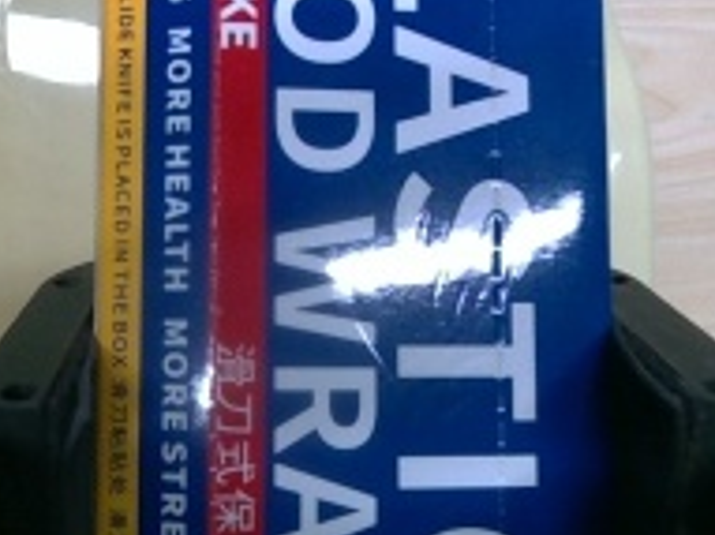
From the lens, the box at 398,99 is about 8.7 centimeters away.
The surface at 331,491 sits 8.2 centimeters from the camera.
The surface at 5,372 has a depth from the camera of 7.2 centimeters.
